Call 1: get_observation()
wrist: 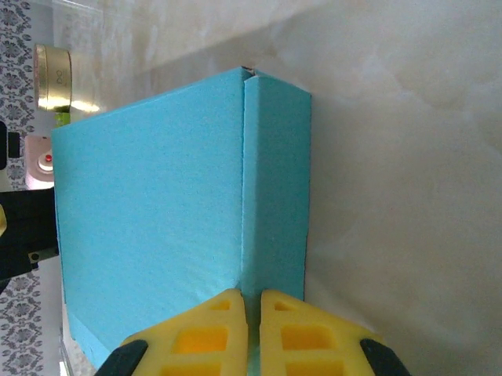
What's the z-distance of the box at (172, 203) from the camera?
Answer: 11.5 cm.
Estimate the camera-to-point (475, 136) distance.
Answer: 6.7 cm.
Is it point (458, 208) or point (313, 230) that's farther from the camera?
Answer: Point (313, 230).
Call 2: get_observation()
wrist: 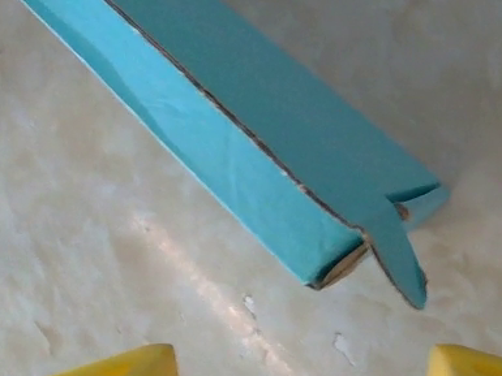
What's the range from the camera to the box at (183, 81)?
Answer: 12.7 cm.
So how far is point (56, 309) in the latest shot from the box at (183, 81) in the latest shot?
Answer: 24.0 cm.
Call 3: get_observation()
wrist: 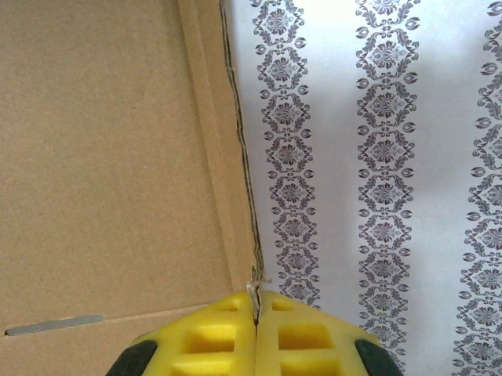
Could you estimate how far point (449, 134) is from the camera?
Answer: 37.8 cm.
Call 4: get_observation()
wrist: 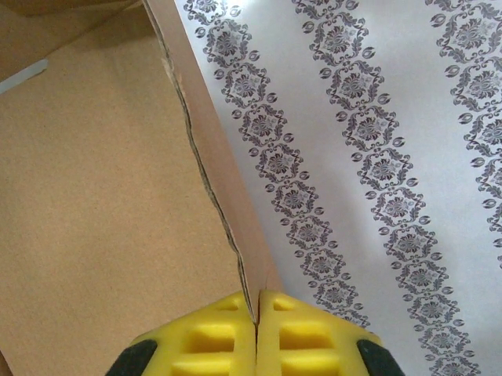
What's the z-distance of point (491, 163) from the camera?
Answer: 38.4 cm.
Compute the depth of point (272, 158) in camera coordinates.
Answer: 45.4 cm.
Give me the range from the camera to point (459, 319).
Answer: 46.3 cm.
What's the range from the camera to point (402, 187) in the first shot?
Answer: 8.0 cm.
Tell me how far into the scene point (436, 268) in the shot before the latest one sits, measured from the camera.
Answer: 43.3 cm.
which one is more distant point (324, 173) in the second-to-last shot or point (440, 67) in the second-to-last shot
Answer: Point (324, 173) in the second-to-last shot.
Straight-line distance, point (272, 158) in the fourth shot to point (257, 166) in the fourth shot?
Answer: 2.6 cm.
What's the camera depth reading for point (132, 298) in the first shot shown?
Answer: 14.6 cm.
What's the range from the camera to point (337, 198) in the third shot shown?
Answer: 45.3 cm.
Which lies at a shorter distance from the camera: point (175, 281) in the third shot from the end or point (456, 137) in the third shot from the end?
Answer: Point (456, 137) in the third shot from the end.
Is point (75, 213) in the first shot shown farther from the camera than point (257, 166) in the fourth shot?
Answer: No.
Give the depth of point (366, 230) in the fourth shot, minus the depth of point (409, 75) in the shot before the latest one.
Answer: 8.2 cm.
